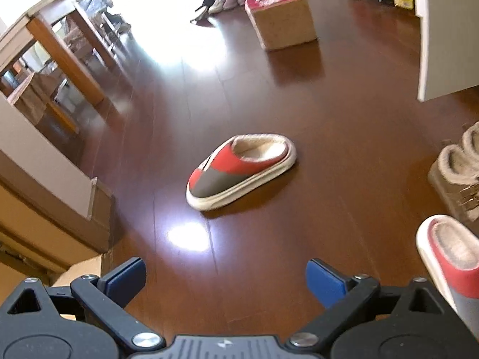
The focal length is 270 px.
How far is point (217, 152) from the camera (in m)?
0.580
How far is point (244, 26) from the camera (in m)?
1.177
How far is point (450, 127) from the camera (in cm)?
48.5
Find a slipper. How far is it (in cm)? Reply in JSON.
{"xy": [247, 161], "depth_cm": 55.4}
